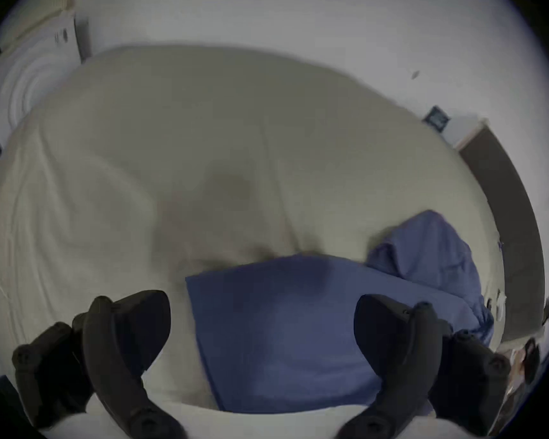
[request] Measure the surface at (266, 218) to the surface at (395, 194), straight line. [inches]
[reply] 8.7
[request] Identify the one closer to the camera: the surface at (384, 206) or the surface at (326, 329).
[reply] surface at (326, 329)
[request] Judge whether the surface at (154, 226) lies more than 3 inches away from the camera. Answer yes or no.
[reply] yes
[request] Where along the depth axis is the surface at (395, 194), counting from the camera? [inches]
[reply] 9.9
